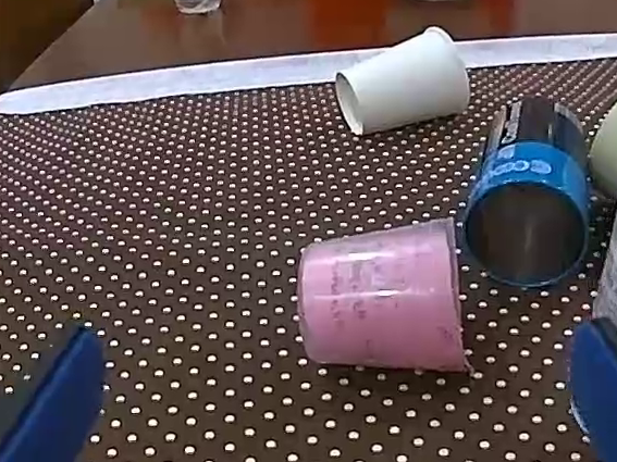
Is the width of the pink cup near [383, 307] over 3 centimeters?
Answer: yes
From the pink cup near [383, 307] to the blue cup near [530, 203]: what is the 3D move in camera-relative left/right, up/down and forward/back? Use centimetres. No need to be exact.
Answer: 8 centimeters right / 4 centimeters up / 6 centimeters forward
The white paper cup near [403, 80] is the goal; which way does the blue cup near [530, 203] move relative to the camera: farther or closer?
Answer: farther
